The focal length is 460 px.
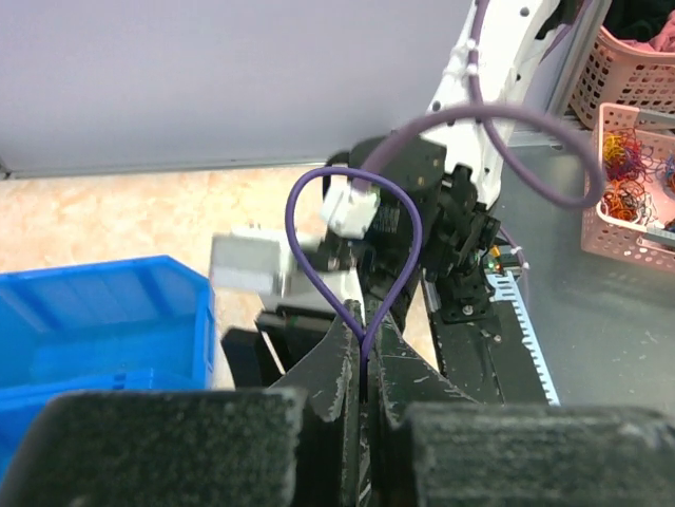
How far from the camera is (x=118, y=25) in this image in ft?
2.22

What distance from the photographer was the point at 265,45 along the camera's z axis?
71.0cm

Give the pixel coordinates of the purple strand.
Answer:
(415, 227)

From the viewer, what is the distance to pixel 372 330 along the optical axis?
11.4cm

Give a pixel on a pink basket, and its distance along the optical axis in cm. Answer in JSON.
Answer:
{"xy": [648, 252], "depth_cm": 61.4}

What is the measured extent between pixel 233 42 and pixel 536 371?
639 millimetres

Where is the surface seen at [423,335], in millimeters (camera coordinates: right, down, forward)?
(114, 107, 593)

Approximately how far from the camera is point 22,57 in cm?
70.8

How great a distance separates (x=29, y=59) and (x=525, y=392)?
850mm

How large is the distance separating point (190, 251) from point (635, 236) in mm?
632

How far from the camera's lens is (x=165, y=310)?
60.0 cm

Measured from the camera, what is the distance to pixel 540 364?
0.56m

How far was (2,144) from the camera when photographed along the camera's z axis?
2.700ft

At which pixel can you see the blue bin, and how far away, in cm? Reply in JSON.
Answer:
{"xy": [68, 329], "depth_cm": 60.3}

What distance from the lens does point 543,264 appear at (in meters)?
0.66

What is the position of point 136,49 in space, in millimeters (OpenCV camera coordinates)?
(-304, -310, 706)

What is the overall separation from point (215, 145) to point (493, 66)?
0.61 meters

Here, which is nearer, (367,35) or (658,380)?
(658,380)

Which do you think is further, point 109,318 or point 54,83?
point 54,83

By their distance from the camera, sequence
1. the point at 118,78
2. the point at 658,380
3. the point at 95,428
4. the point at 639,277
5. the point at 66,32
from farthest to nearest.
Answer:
1. the point at 118,78
2. the point at 66,32
3. the point at 639,277
4. the point at 658,380
5. the point at 95,428
